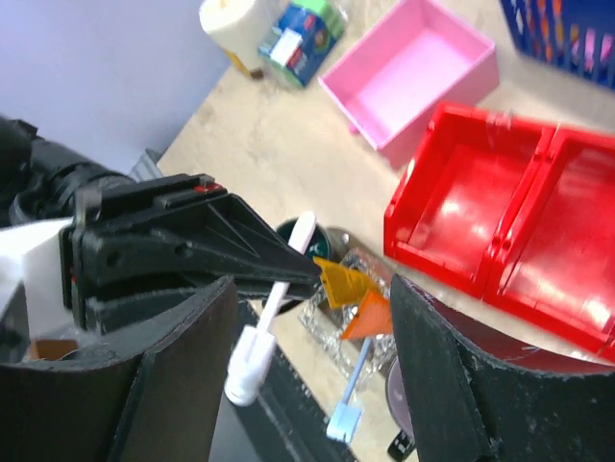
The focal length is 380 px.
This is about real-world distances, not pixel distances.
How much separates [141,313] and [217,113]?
597 millimetres

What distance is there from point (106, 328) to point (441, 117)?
372 millimetres

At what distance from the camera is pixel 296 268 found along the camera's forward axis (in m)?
0.219

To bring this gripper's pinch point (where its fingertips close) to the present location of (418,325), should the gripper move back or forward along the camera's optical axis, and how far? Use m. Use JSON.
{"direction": "back", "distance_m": 0.043}

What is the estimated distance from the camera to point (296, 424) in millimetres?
484

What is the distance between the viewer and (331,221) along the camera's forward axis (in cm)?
53.7

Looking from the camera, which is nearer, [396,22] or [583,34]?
[583,34]

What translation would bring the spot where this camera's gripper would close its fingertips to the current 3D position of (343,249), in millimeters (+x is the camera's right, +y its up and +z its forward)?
(34, 3, 282)

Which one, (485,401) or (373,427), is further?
(373,427)

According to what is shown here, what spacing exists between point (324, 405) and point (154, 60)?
0.643 meters

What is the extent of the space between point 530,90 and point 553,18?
9.8cm

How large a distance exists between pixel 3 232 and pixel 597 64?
49.9cm

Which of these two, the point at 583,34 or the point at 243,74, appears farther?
the point at 243,74

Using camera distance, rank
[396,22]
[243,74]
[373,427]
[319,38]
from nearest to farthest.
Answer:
1. [373,427]
2. [396,22]
3. [319,38]
4. [243,74]

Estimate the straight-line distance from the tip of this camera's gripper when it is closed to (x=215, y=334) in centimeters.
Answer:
4.5

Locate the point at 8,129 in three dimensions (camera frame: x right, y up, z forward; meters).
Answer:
(-0.167, 0.058, 0.203)

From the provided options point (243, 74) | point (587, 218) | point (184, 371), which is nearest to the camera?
point (184, 371)

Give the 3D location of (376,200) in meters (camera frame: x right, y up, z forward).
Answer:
(0.082, 0.049, 0.509)

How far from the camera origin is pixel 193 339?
0.315ft

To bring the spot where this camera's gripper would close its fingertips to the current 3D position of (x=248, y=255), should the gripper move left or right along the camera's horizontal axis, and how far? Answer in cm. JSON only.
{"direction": "left", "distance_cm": 3.6}

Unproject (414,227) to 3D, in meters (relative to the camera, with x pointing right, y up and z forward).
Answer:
(0.123, 0.011, 0.468)

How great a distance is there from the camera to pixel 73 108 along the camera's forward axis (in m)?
0.652

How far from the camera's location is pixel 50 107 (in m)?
0.631

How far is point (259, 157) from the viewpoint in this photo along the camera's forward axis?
63.5cm

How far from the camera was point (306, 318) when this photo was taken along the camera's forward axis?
401 millimetres

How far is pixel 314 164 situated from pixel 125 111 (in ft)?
1.314

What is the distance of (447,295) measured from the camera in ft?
1.429
